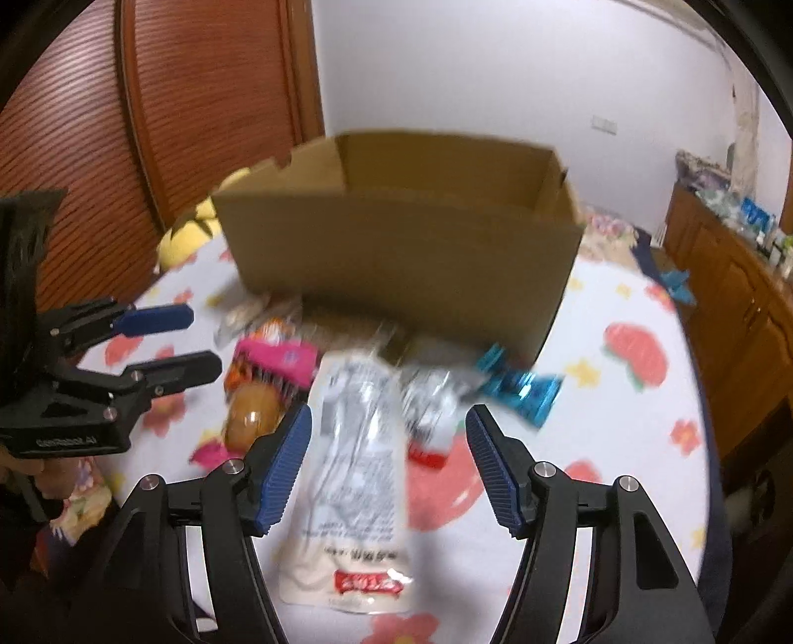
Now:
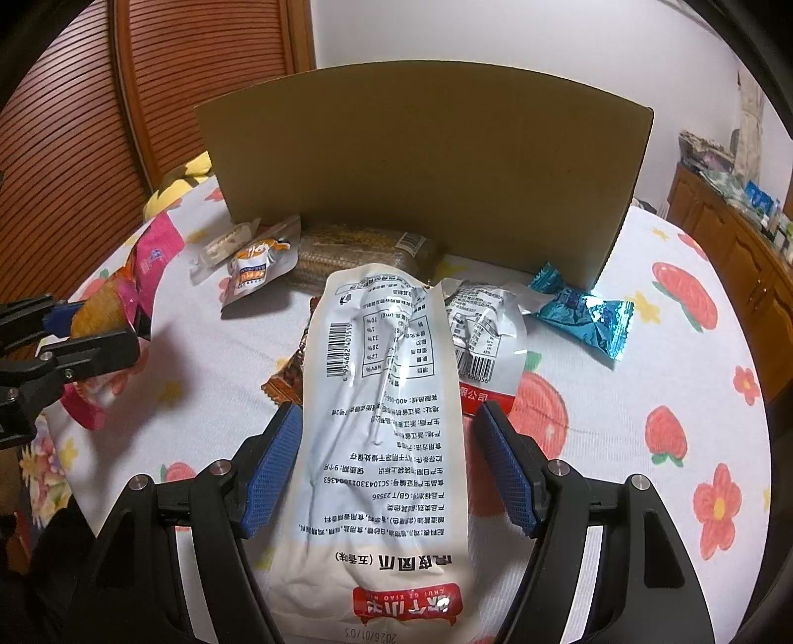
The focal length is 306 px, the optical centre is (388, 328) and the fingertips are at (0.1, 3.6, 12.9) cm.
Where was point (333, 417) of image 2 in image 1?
[325, 462]
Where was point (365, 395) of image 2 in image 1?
[346, 449]
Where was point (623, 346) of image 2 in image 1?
[548, 414]
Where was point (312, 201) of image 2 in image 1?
[312, 286]
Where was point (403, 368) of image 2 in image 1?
[371, 433]
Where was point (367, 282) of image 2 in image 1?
[350, 367]
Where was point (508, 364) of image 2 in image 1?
[444, 432]
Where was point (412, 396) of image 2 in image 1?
[376, 451]
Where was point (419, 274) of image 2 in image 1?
[390, 357]
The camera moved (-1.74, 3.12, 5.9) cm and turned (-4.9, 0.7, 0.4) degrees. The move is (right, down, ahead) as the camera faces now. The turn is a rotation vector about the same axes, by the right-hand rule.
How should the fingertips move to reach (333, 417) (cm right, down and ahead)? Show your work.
Same point in image 1: (325, 462)
Lens distortion: too large to triangulate
Depth by eye ≈ 10.8 cm
Right of the camera ≈ -2.0 cm
Down from the camera ≈ 3.3 cm
Offset = (right, down, depth) − fingertips = (-2.0, 3.3, 10.8) − (0.1, 3.6, 12.9) = (-2.1, -0.3, -2.1) cm
Between the fingers? maybe
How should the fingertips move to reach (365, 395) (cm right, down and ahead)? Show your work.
Same point in image 1: (346, 449)
Lens distortion: too large to triangulate
Depth by eye ≈ 11.0 cm
Right of the camera = (x − centre x) × depth ÷ focal length = (365 − 388) × 11.0 ÷ 306 = -0.8 cm
Down from the camera = (y − centre y) × depth ÷ focal length = (395 − 328) × 11.0 ÷ 306 = 2.4 cm
Offset = (right, down, depth) − fingertips = (-0.8, 2.4, 11.0) − (0.1, 3.6, 12.9) = (-0.9, -1.2, -1.9) cm
Between the fingers? maybe
